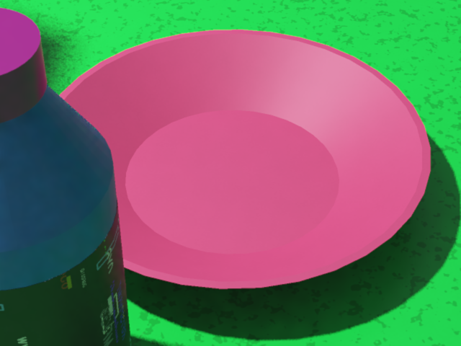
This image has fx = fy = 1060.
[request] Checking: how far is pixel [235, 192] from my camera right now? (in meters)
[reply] 0.40 m
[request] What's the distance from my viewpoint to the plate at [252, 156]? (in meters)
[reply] 0.41 m
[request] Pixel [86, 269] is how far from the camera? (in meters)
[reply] 0.27 m
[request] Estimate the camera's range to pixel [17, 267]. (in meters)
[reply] 0.26 m
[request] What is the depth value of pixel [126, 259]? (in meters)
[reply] 0.35 m
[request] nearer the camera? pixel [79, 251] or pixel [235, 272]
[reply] pixel [79, 251]
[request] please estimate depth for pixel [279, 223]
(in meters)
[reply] 0.38 m
